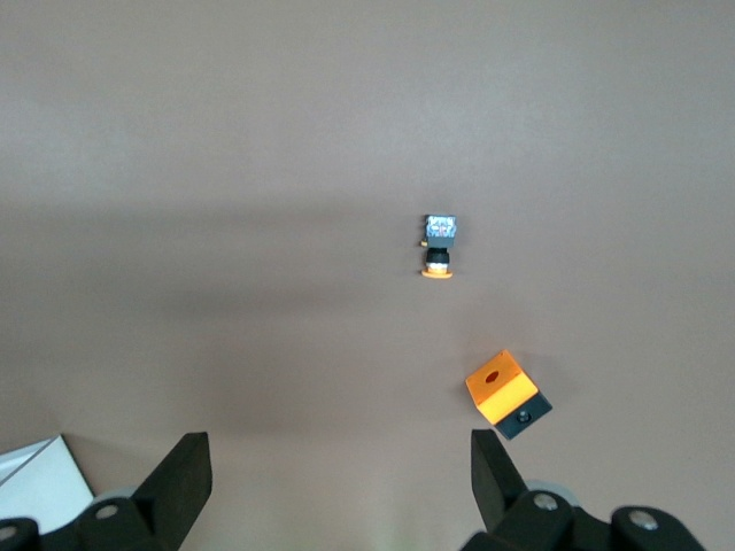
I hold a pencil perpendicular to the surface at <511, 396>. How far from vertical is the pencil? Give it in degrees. 8
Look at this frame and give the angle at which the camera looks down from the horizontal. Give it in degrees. 76
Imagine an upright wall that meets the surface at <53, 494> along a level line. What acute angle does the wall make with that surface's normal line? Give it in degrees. 88
